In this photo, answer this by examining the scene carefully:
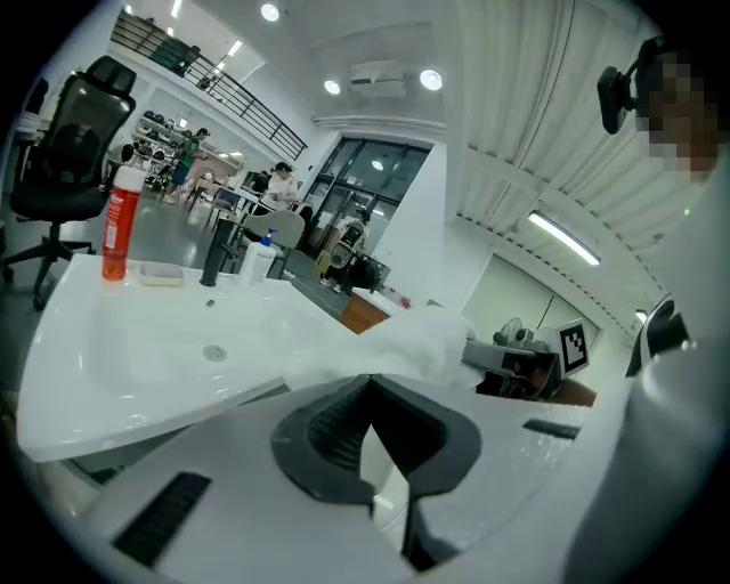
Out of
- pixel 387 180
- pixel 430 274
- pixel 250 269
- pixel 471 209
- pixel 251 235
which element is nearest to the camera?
pixel 250 269

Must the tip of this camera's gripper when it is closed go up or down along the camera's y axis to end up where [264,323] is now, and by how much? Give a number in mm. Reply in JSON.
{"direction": "down", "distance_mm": 34}

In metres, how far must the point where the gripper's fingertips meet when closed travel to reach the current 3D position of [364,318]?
1.302

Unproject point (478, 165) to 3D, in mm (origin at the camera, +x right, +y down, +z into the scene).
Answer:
(1348, -1493, 1601)

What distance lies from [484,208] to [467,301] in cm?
185.5

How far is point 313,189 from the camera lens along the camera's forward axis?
528.2cm

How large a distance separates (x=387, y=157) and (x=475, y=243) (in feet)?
11.830

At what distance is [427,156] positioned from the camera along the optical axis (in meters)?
4.023

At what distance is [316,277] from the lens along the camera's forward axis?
10.816ft

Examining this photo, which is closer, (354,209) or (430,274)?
(430,274)

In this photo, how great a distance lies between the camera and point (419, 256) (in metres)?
3.678

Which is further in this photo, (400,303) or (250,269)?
(400,303)

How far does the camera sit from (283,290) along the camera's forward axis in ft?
1.992

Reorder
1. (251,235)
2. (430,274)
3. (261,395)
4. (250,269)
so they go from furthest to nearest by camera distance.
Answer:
(430,274) > (251,235) > (250,269) > (261,395)

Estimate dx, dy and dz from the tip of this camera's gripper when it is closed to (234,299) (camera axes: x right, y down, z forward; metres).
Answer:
(-0.362, -0.026, 0.286)

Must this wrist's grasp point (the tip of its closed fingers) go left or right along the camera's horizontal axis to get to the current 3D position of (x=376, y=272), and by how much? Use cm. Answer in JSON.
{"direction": "right", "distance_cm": 18.0}

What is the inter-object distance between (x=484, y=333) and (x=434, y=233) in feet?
7.939

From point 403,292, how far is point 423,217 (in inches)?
70.86

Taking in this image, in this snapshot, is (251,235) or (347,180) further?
(347,180)

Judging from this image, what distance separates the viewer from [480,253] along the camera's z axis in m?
3.236

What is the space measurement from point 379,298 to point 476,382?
1.512 m

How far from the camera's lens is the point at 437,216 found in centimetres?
357.6

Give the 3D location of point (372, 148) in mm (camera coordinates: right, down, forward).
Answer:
(181, -4499, 4617)

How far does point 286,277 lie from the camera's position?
7.749 feet

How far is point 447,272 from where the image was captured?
11.352 feet

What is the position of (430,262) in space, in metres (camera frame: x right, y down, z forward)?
(1.382, -0.575, 3.587)

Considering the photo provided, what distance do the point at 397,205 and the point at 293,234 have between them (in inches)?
146.25
